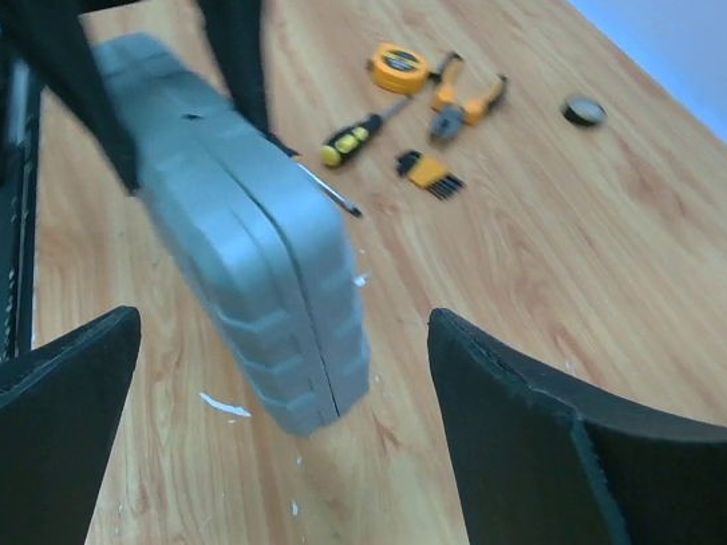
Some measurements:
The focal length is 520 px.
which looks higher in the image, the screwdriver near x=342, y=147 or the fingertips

In the image, the screwdriver near x=342, y=147 appears higher than the fingertips.

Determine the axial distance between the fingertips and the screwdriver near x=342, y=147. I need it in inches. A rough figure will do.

11 inches more.

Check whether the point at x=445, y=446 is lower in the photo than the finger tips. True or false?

True.

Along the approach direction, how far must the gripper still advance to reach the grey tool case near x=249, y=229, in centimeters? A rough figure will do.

The grey tool case near x=249, y=229 is 2 centimeters ahead.

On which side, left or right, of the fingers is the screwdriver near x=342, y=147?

Right, judging by the image.

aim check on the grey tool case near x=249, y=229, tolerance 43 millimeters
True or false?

true

